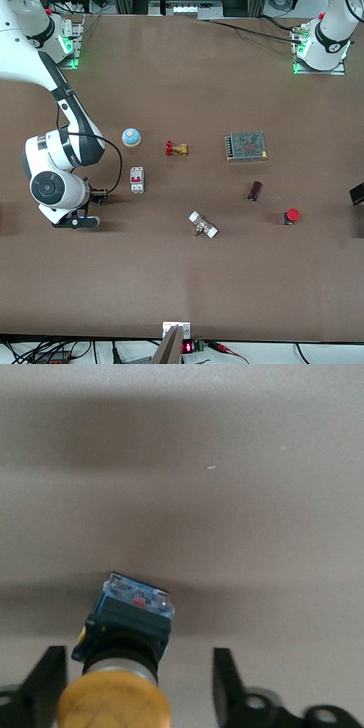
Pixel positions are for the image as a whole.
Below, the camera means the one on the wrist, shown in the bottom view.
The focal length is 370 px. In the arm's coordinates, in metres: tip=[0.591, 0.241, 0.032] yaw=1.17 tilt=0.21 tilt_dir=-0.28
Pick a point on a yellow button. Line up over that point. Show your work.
Yellow button: at (114, 717)
Where the gripper would land: (142, 667)
Gap right in the picture ≈ -0.007 m
Gap up in the picture ≈ 0.014 m (as if seen from straight overhead; perspective puts the point's pixel below the landing spot)
Picture right, in the arm's axes = (cos(yaw), sin(yaw)) = (cos(1.17), sin(1.17)) = (0.390, 0.921)
Picture up, in the arm's axes = (-sin(yaw), cos(yaw)) = (-0.921, 0.390)
Move = gap right · picture right + gap up · picture up = -0.007 · (0.390, 0.921) + 0.014 · (-0.921, 0.390) = (-0.016, -0.001) m
Goal = tip + move = (0.591, 0.241) + (-0.016, -0.001) = (0.575, 0.240) m
Distance to move = √((-0.016)² + (-0.001)²) = 0.016 m
Already lined up (within 0.02 m)? 0.016 < 0.02, so yes
